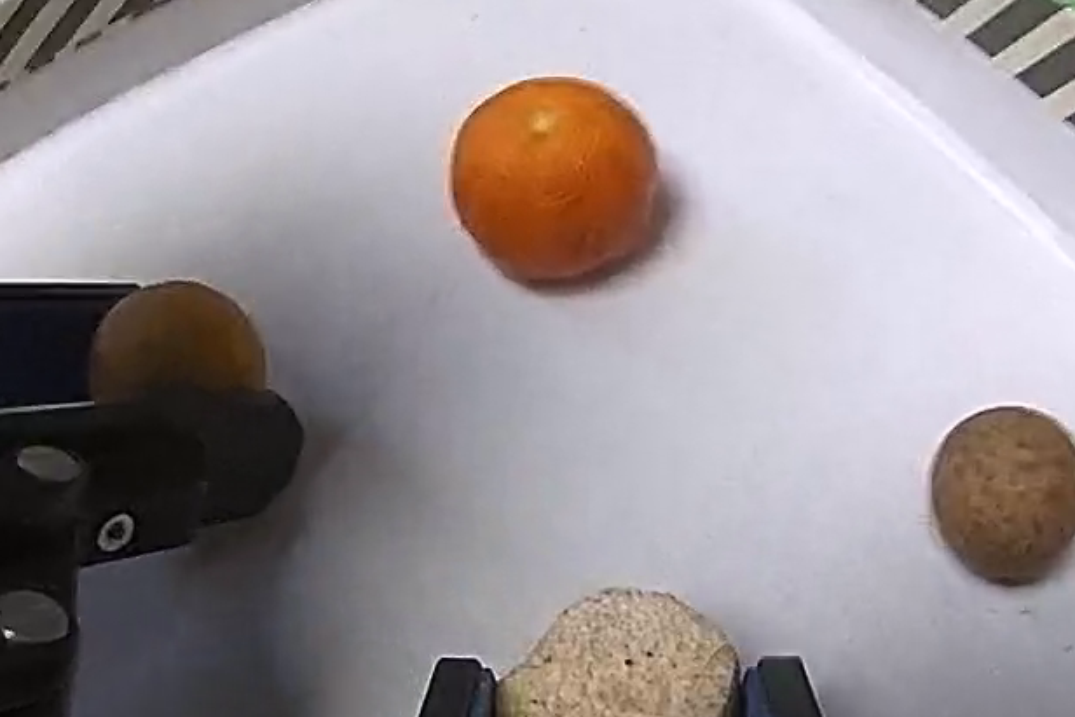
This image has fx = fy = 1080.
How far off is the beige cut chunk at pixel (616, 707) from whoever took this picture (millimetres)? 113 mm
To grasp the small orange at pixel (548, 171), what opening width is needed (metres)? 0.031 m
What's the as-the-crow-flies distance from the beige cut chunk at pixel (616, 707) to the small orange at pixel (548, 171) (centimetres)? 7.9 cm
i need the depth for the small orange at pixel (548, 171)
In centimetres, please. 15.3 cm
